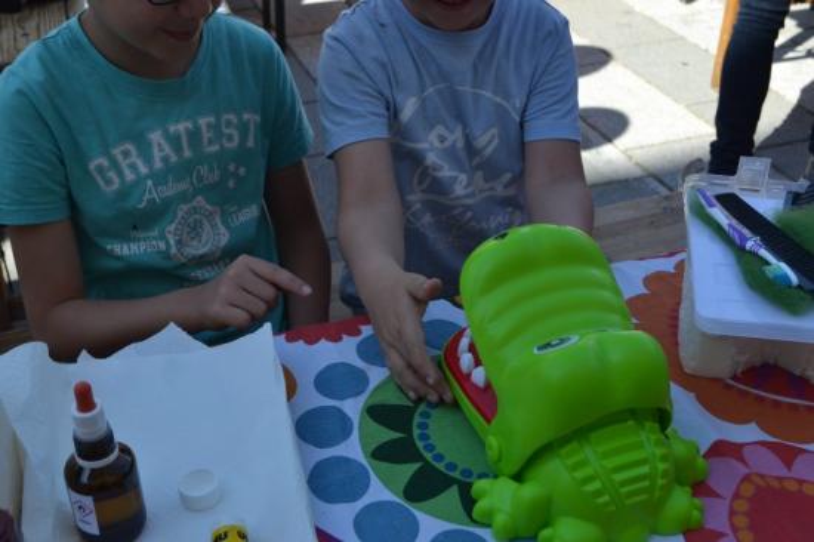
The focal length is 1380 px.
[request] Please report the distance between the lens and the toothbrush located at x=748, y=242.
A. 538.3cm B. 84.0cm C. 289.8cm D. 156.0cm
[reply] D
